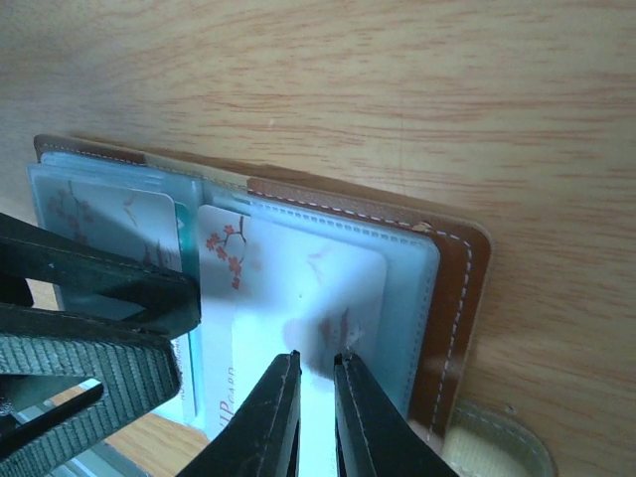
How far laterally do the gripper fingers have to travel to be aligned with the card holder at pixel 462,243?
1.1 inches to the right, approximately.
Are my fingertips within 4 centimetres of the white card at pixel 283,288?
Yes
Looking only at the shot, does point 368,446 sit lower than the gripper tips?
Yes.
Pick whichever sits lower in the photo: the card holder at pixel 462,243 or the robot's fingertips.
The robot's fingertips are lower in the photo.
